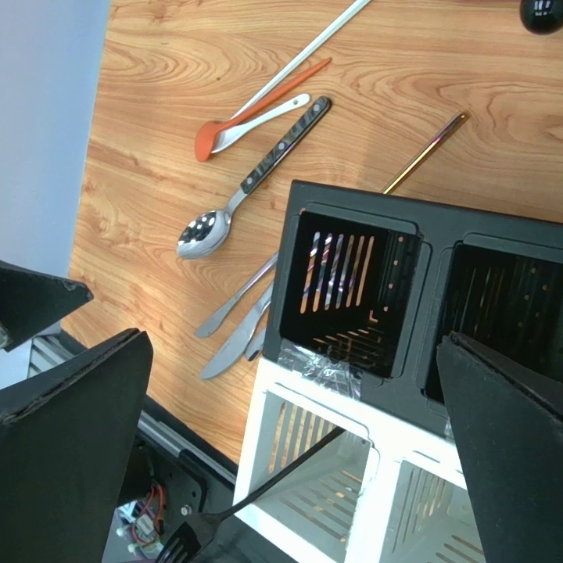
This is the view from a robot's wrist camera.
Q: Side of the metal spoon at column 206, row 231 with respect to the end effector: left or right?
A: left
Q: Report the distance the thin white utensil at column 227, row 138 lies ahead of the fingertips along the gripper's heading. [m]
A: approximately 0.344 m
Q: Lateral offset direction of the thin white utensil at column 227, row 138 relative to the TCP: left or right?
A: left
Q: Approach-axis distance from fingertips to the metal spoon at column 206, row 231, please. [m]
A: approximately 0.270 m
